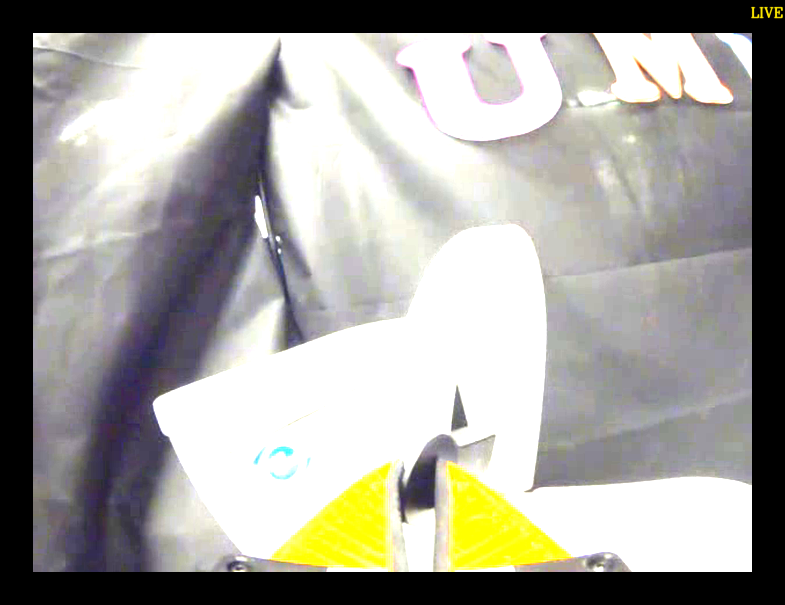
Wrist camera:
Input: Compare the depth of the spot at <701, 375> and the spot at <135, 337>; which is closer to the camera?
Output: The spot at <135, 337>.
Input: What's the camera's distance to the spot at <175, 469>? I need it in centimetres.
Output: 39.7 cm.
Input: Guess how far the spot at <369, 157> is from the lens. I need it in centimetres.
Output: 69.0 cm.
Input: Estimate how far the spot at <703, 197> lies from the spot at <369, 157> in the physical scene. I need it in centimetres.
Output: 66.3 cm.
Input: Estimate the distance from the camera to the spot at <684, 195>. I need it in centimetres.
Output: 53.1 cm.
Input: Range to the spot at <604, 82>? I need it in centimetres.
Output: 52.4 cm.
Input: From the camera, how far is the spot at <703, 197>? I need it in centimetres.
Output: 51.7 cm.
